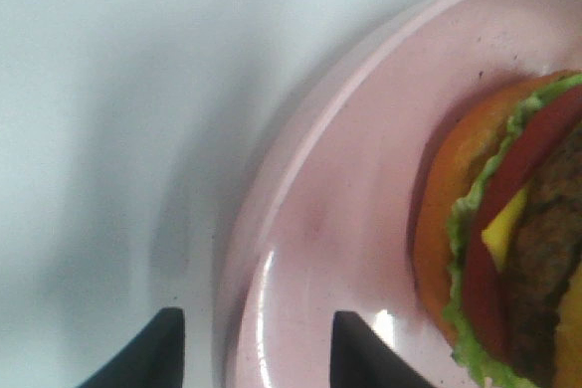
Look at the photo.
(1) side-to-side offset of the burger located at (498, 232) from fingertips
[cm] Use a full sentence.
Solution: Measured sideways from the fingers, the position of the burger located at (498, 232) is 6.7cm right.
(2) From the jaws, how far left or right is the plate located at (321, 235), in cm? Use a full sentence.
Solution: To line the gripper up with the plate located at (321, 235), it needs to move 1.9cm right.
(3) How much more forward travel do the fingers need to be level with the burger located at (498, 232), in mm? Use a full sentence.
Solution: Along the tool axis, the burger located at (498, 232) sits beyond the tool tip by 28mm.
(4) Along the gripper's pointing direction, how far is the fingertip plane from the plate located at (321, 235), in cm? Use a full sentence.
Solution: The plate located at (321, 235) lies ahead of the gripper tips, along the gripper axis, by 4.0cm.
